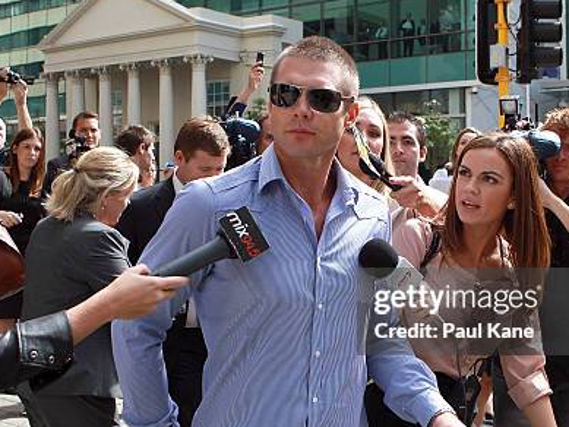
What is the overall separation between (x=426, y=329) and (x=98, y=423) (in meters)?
1.59

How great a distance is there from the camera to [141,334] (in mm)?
2475

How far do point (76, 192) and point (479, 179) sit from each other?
1.90 meters

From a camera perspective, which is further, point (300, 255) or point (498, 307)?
point (498, 307)

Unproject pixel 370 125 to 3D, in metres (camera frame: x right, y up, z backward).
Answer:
(0.49, 0.50, -4.68)

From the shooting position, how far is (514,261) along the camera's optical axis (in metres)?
3.57

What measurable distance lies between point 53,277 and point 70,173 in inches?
22.7

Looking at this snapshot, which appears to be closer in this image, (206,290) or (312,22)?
(206,290)

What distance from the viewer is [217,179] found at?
8.32ft

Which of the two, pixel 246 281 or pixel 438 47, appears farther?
pixel 438 47

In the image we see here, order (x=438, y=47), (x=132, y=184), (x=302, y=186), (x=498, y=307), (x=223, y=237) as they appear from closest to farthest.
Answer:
(x=223, y=237) < (x=302, y=186) < (x=498, y=307) < (x=132, y=184) < (x=438, y=47)

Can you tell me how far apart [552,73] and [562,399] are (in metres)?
12.3

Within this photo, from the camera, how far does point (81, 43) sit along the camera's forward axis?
190ft

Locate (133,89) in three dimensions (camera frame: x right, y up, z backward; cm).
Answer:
(-1007, 826, -5537)

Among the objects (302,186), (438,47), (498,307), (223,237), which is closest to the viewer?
(223,237)

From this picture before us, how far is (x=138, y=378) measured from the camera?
2453 mm

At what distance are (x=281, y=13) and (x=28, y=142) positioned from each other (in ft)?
147

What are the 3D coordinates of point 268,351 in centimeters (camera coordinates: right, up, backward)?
(-5, -39, -235)

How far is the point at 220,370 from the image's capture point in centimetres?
242

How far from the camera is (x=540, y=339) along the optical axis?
3754 millimetres

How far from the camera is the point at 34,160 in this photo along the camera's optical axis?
7050 mm

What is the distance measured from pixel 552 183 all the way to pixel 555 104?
40.1 metres

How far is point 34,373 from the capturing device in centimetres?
197
